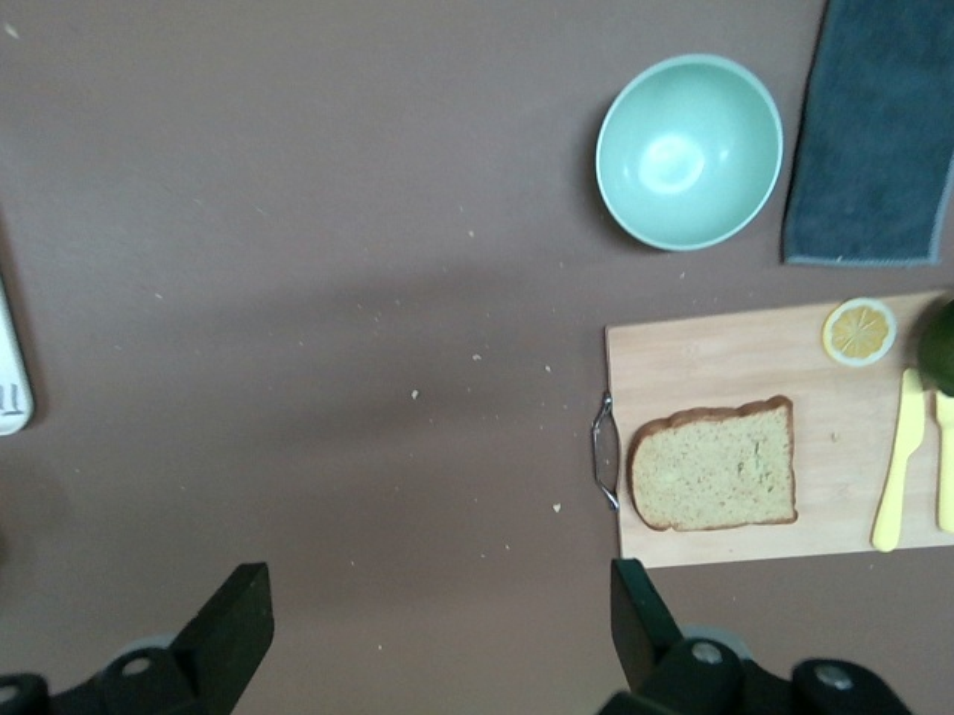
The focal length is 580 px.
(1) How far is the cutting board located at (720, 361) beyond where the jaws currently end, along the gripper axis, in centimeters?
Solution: 33.4 cm.
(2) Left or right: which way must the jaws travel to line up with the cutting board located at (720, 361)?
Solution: Right.
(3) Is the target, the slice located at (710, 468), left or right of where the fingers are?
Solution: Right.
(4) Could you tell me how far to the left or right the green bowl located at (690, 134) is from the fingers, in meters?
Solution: Right by 0.178 m.
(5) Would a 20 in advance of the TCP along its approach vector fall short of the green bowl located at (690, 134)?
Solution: No.
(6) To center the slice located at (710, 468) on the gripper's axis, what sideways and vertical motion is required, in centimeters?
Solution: Right by 21.5 cm, down by 7.5 cm.
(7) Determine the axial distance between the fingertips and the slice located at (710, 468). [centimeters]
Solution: 33.2 cm.
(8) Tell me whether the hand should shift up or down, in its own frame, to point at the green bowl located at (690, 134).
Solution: Up.
